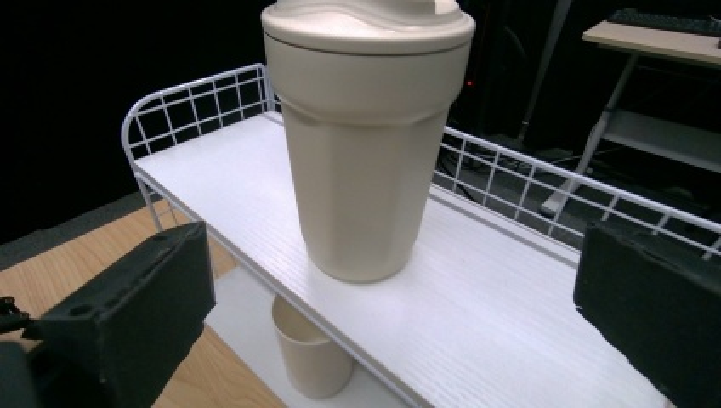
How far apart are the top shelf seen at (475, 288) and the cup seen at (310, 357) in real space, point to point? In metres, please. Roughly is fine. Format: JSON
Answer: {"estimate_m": 0.15}
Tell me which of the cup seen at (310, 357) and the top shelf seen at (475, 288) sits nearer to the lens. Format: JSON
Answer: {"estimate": "top shelf"}
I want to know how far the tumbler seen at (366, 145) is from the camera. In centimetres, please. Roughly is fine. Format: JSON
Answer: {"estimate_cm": 15}
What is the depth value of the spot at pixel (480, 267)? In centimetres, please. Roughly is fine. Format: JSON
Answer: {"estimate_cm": 23}
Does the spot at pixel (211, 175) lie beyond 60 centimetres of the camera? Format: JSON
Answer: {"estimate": false}
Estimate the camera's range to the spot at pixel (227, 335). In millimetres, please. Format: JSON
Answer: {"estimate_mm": 397}
